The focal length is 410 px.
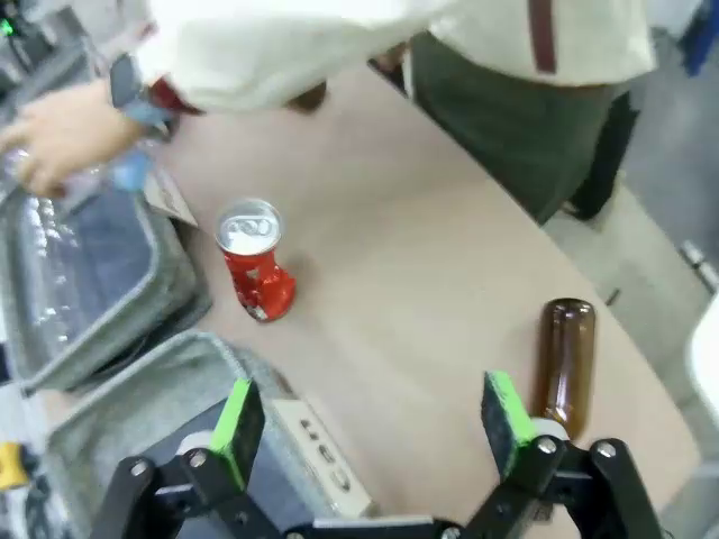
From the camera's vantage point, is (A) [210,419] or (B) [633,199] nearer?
(A) [210,419]

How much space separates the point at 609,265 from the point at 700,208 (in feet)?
1.509

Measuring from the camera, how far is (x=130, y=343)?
1.130 feet

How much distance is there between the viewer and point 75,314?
40.1 cm

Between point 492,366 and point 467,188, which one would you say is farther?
point 467,188

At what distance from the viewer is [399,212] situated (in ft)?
1.406

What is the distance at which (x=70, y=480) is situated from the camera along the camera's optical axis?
0.896 ft

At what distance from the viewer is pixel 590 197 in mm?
1260

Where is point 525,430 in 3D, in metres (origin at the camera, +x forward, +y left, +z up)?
(0.101, -0.045, -0.042)

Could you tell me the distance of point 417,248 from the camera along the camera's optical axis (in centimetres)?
41.0

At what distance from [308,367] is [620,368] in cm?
30.6

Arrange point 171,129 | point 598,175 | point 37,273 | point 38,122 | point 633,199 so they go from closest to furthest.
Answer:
point 38,122, point 37,273, point 171,129, point 598,175, point 633,199

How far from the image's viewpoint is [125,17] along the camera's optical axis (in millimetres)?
1466

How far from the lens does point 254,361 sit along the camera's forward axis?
323mm

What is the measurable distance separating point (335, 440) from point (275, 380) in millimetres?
77

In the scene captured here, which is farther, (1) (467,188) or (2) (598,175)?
(2) (598,175)

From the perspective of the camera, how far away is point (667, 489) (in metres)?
0.283

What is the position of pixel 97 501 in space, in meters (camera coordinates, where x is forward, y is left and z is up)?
(0.295, 0.255, -0.217)

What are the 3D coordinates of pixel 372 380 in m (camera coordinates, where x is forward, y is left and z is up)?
(0.361, -0.011, -0.093)

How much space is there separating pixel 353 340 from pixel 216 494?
299mm

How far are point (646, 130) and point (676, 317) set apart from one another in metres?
0.683

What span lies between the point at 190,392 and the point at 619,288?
140.1 cm

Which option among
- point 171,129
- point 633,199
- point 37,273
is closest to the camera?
point 37,273
